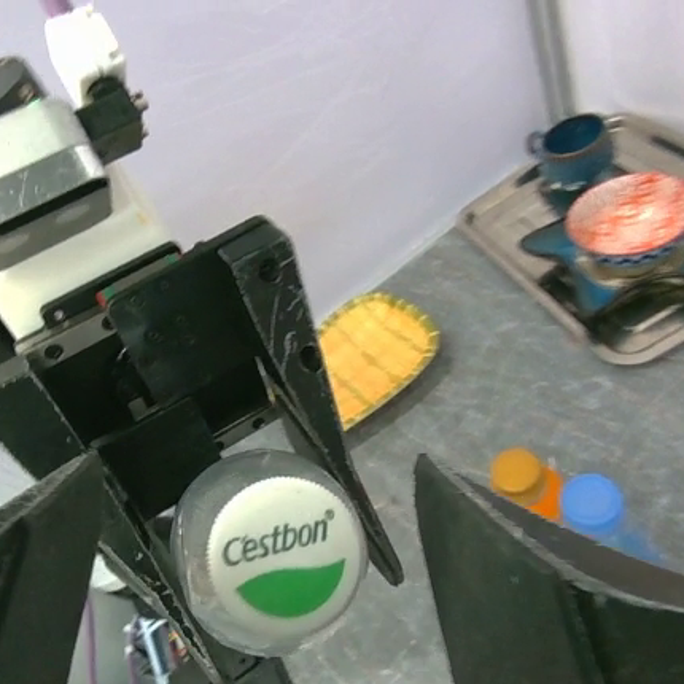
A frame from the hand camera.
distance from camera to the blue cap?
Options: 61.6 cm | 34.7 cm
34.7 cm
Is the blue cap on the gripper's right or left side?
Options: right | left
right
What's the left-right separation from the fingertips to the orange bottle?
Options: left: 20.0 cm | right: 20.0 cm
right: 20.0 cm
